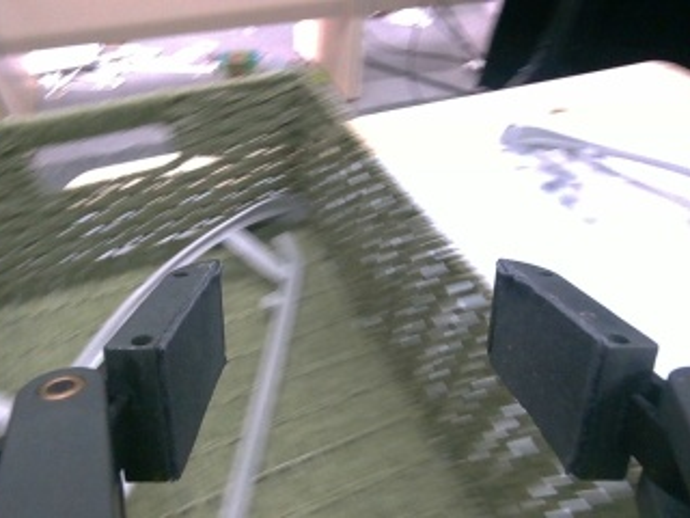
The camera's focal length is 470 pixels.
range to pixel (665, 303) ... 34.5 centimeters
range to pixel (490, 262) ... 36.2 centimeters
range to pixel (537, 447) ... 18.3 centimeters
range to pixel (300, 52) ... 210.3 centimeters
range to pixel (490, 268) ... 35.7 centimeters
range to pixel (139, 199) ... 30.6 centimeters
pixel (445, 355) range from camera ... 22.3 centimeters
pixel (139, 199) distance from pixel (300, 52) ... 200.7 centimeters
